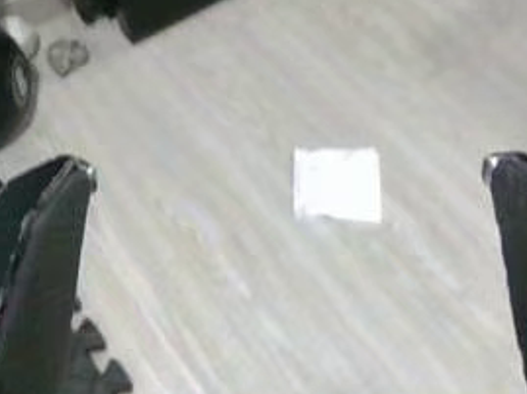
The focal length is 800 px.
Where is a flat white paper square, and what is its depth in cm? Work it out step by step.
Location: (339, 185)
Opposite edges: (292, 186), (381, 186)
Span in the image = 381 - 292 = 89 px
Physical span ≈ 10.1 cm
Depth = focal length · physical span / span in the image = 800 · 10.1 / 89 = 90.8 cm
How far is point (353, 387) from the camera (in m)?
0.785
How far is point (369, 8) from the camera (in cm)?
108.0
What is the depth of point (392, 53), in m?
1.033
